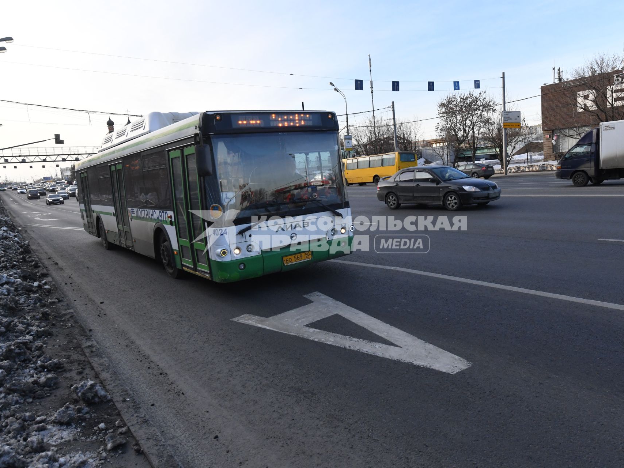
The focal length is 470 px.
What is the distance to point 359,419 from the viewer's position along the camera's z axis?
349 cm

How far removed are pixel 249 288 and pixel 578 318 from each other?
4.62m

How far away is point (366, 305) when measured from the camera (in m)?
6.19

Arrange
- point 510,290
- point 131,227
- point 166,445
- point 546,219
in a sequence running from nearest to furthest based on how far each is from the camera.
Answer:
point 166,445 → point 510,290 → point 131,227 → point 546,219

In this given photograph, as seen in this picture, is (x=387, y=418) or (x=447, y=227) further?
(x=447, y=227)

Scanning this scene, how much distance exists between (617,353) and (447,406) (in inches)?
69.5

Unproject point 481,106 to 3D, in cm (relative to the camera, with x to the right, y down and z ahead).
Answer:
(1959, -1479, 5422)

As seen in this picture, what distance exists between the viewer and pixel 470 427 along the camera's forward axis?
3.23 meters

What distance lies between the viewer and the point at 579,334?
4568mm

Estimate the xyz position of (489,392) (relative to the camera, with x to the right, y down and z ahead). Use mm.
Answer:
(1384, 1239, 3656)

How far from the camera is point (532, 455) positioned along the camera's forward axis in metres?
2.87

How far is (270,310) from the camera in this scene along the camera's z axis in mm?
6341

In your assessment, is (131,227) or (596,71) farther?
(596,71)

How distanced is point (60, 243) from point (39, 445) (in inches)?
540

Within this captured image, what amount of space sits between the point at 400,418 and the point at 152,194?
21.4 ft

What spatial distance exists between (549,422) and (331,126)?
5.33m

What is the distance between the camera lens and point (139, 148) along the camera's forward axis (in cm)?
902

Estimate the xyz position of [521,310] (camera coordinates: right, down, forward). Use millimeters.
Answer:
(2427, 883, 5415)

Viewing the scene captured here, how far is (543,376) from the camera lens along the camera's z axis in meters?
3.82

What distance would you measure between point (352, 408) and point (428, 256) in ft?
19.1

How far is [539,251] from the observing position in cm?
858

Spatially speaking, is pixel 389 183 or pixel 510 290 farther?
pixel 389 183

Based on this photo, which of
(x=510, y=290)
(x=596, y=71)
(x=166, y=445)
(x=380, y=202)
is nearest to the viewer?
(x=166, y=445)
